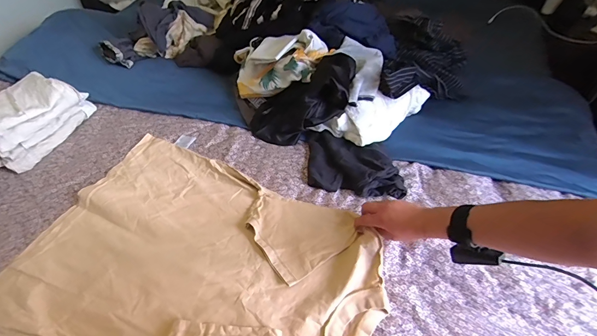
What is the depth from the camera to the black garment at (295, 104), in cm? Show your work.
Opposite edges: (253, 135), (355, 61)
Physical span parallel to the image plane ≈ 32.2 cm
Apparent span = sqrt((355 - 253)^2 + (135 - 61)^2) = 126 px
Focal length ≈ 310 px
Distance = focal length * physical span / apparent span = 310 * 32.2 / 126 = 79.2 cm
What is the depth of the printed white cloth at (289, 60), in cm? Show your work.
Opposite edges: (239, 69), (333, 53)
Physical span parallel to the image plane ≈ 26.7 cm
Apparent span = sqrt((333 - 239)^2 + (69 - 53)^2) = 95 px
Distance = focal length * physical span / apparent span = 310 * 26.7 / 95 = 87.1 cm
